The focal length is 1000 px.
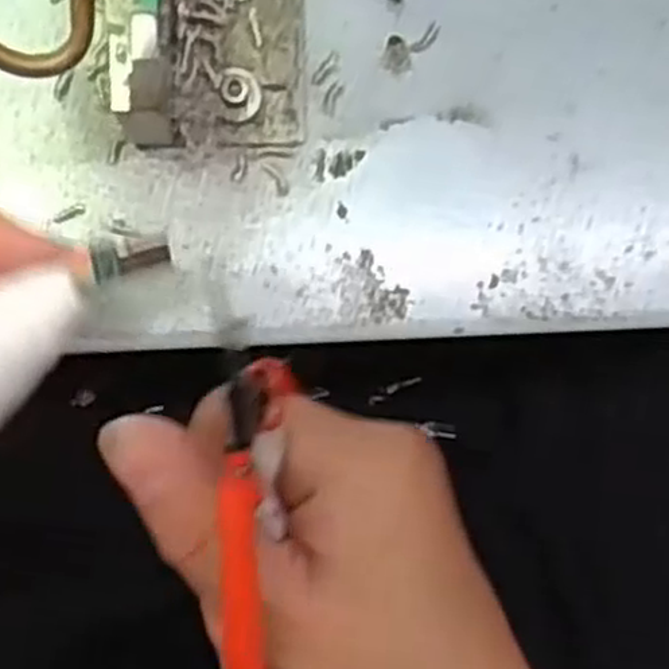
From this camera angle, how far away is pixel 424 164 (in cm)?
24.3

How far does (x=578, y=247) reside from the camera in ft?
0.804

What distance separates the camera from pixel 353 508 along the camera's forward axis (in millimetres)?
201

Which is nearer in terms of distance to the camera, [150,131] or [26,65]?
[26,65]

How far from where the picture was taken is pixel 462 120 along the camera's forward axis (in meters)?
0.244

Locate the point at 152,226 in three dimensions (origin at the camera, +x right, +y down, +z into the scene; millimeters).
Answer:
(-43, -25, 237)

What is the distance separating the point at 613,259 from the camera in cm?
24.6

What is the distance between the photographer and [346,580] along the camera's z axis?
0.649ft

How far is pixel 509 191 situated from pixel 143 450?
111 millimetres

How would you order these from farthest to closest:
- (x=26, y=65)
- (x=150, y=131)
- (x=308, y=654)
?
(x=150, y=131)
(x=308, y=654)
(x=26, y=65)

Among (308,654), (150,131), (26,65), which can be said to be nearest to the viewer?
(26,65)

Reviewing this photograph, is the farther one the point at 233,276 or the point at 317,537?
the point at 233,276

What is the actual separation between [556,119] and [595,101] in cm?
1.0

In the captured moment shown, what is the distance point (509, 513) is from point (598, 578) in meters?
0.048

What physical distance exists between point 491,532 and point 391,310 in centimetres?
24.9

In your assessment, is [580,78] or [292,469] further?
[580,78]

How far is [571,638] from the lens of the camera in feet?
1.470

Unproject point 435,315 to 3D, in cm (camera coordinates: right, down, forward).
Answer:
(2.4, -0.4, 24.2)

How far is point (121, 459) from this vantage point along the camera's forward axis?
0.629 feet

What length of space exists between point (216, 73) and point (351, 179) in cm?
4.0

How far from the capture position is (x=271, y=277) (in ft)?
0.784

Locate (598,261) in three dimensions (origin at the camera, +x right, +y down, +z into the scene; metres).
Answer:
(0.064, -0.018, 0.245)

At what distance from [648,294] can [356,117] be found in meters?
0.083
